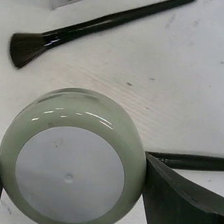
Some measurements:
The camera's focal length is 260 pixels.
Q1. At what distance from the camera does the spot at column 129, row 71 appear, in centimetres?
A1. Roughly 25.1 cm from the viewpoint.

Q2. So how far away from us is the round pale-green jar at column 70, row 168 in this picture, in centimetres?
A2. About 12.2 cm from the camera.

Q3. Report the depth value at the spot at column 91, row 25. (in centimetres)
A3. The camera is 24.1 cm from the spot at column 91, row 25.

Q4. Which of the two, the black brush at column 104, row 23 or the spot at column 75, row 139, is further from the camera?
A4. Looks like the black brush at column 104, row 23.

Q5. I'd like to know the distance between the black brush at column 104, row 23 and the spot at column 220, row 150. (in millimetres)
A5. ~164 mm

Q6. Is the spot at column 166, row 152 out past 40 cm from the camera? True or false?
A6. False.

